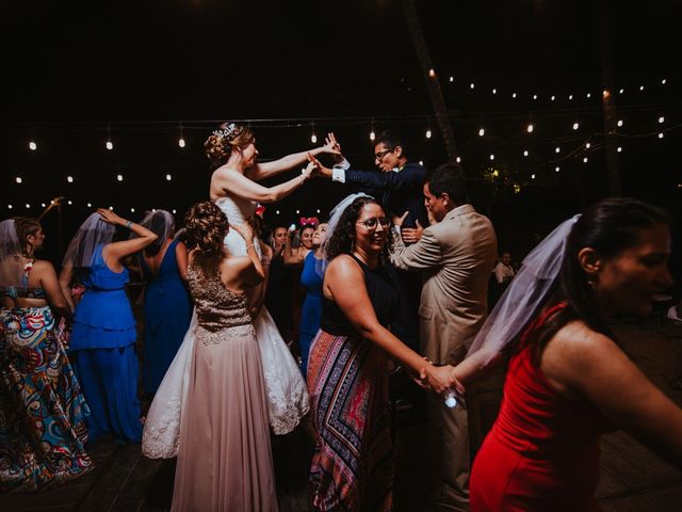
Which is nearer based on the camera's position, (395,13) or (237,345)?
(237,345)

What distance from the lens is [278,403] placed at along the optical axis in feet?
8.38

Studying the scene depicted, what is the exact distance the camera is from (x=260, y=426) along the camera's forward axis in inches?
91.7

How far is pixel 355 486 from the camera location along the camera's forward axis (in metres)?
2.06

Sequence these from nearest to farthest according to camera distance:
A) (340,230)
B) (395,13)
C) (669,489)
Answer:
(340,230) < (669,489) < (395,13)

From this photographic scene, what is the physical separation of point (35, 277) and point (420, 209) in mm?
3210

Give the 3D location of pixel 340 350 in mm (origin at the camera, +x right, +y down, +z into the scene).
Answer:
(-3, 540, 2146)

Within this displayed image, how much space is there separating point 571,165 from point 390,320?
1746 centimetres

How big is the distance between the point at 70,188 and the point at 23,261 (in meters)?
20.4

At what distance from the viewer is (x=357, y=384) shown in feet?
6.92

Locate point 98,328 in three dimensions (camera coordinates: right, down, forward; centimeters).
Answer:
(-226, 67, 350)

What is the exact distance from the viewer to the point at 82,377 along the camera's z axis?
11.7 ft

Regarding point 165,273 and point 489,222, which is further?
point 165,273

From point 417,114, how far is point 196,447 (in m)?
13.3

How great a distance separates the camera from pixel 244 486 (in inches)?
87.3

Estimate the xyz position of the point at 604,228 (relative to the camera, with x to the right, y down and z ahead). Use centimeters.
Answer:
(78, -8, 111)

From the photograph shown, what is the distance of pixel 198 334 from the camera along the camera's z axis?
2.38 meters

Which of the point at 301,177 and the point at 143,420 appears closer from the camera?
the point at 301,177

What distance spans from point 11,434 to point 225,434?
2.20 meters

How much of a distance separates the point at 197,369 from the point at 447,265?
5.84ft

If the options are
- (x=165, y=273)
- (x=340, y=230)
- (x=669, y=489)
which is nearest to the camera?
(x=340, y=230)

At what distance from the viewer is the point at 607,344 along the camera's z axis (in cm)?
105

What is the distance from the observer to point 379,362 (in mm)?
2191
